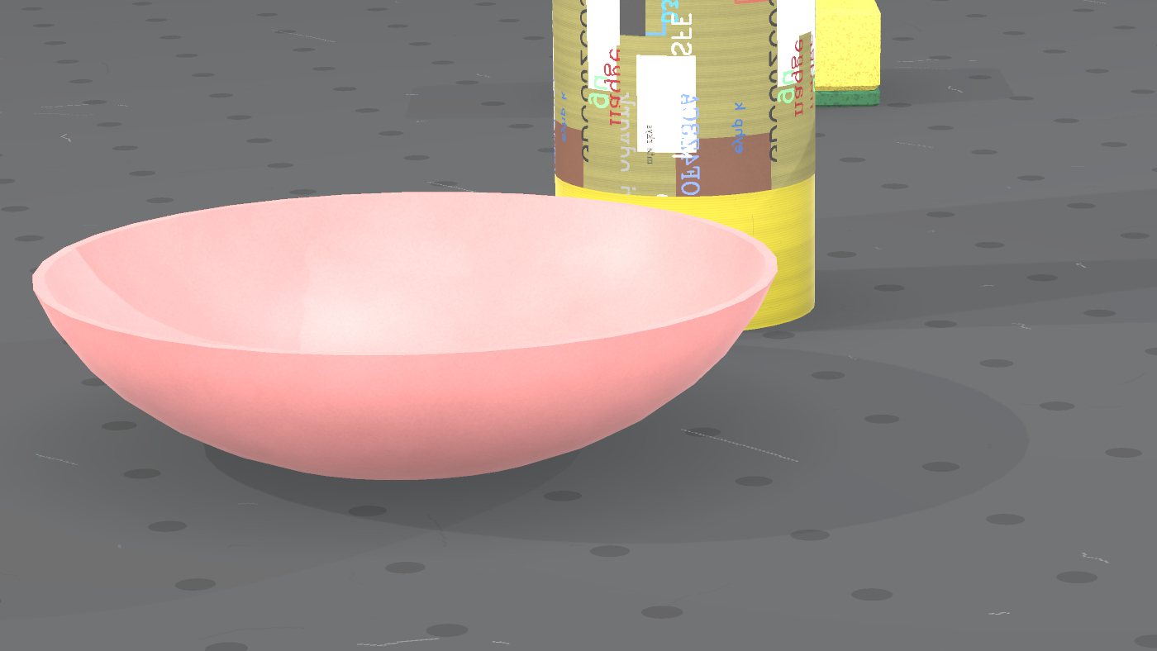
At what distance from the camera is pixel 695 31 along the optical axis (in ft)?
3.60

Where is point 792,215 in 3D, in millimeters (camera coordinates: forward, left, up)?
(1126, -62, 32)

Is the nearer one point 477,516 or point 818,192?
point 477,516

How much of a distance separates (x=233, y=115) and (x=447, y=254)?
0.39 m

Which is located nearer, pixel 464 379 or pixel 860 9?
pixel 464 379

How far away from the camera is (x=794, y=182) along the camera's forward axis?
1.12m

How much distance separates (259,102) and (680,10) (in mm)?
421

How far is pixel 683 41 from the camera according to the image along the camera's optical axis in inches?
43.24

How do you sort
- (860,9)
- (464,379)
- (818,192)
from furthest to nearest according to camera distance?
1. (860,9)
2. (818,192)
3. (464,379)

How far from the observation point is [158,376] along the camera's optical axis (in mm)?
938

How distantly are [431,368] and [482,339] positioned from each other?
0.16m

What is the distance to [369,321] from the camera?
1.07 meters

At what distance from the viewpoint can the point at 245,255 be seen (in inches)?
42.32

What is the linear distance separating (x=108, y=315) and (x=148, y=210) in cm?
27.3

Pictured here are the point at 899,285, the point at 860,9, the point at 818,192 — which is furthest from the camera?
the point at 860,9

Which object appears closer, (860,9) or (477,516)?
(477,516)

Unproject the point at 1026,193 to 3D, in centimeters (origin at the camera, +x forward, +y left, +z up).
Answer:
(130.5, -14.9, 4.4)

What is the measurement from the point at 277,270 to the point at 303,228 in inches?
0.61

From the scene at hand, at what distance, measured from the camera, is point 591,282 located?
1.07 meters

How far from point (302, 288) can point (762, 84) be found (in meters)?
0.14

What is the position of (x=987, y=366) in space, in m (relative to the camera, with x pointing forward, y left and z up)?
(1.077, -0.113, -0.011)

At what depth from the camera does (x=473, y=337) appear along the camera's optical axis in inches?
42.13

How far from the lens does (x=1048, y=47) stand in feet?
5.22
